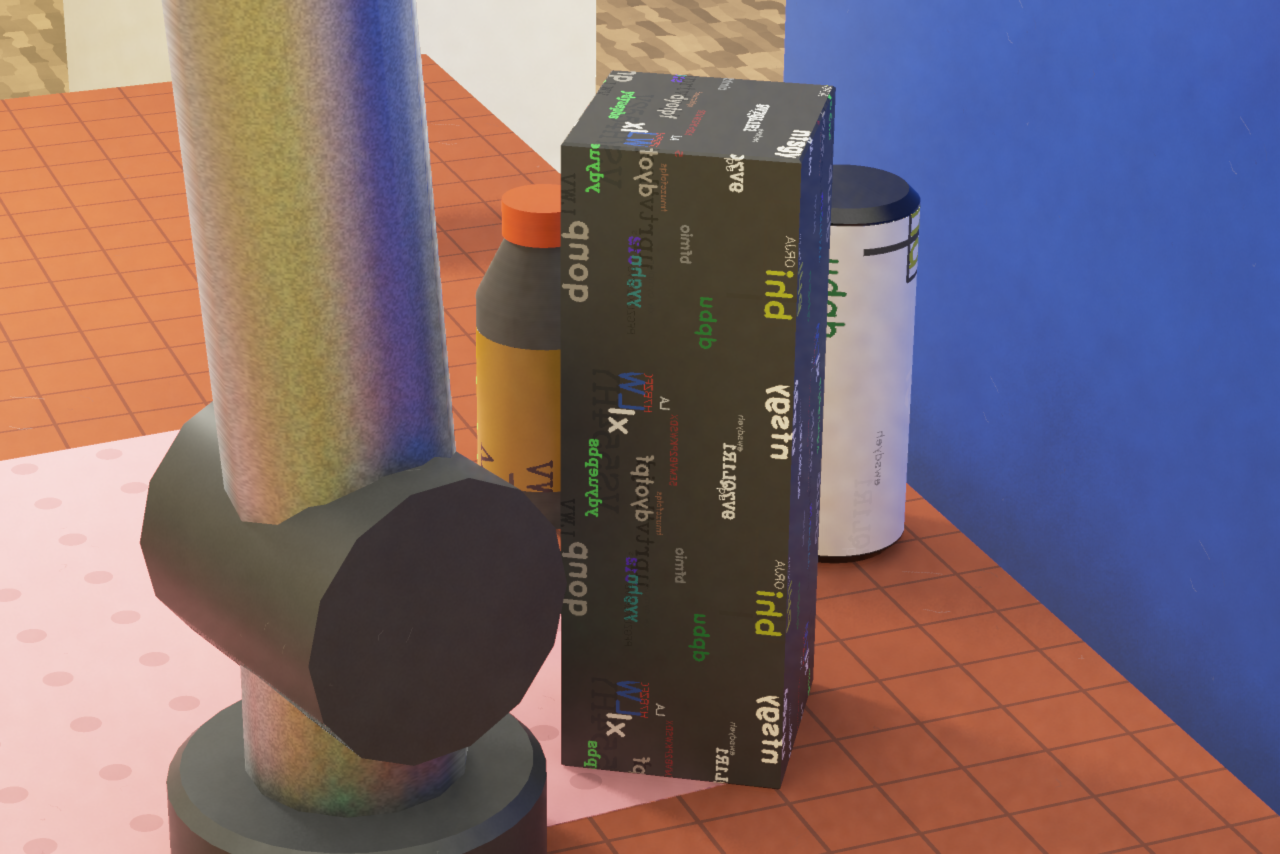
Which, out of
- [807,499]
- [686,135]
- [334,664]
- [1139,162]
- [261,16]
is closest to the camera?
[261,16]

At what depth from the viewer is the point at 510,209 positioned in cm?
106.9

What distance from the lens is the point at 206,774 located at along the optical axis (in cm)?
87.7

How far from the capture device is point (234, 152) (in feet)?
2.53

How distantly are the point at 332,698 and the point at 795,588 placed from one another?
17.8 cm

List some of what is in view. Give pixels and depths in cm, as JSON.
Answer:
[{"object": "box", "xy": [692, 421], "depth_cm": 89.4}]

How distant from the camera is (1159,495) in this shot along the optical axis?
140.2cm

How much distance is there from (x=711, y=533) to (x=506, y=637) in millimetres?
91

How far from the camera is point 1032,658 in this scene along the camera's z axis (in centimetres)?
101.9

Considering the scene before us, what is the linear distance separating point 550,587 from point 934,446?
79.1cm

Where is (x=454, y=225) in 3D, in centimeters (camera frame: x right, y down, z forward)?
(-8.5, -9.2, 139.0)

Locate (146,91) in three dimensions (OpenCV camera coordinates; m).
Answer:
(-0.254, -0.172, 1.564)

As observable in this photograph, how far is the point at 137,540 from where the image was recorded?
3.583 ft

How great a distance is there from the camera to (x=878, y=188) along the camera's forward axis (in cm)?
104.5

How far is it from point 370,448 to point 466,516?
33 millimetres

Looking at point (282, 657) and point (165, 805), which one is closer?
point (282, 657)

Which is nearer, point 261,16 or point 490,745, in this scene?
point 261,16

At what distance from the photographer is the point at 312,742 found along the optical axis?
84.8cm
